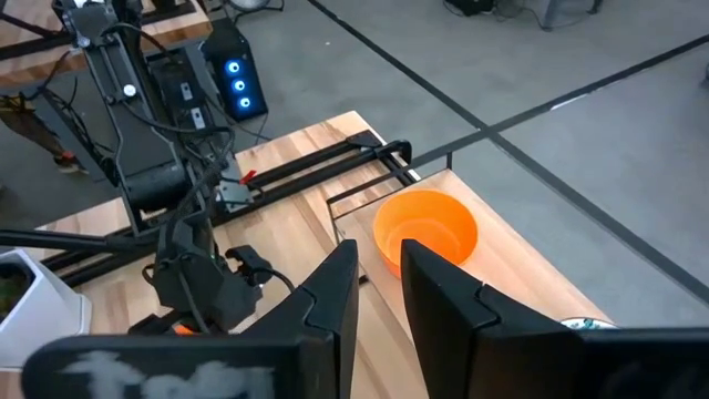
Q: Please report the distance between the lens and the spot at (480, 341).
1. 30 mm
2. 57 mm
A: 2
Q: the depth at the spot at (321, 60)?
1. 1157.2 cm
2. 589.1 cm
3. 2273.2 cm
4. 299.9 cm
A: 4
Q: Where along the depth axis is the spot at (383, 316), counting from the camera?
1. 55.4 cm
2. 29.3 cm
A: 1
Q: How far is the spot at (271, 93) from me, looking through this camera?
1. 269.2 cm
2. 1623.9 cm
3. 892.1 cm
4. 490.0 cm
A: 1
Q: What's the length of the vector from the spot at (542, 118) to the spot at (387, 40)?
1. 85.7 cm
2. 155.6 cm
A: 2
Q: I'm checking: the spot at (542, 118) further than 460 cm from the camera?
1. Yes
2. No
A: 2
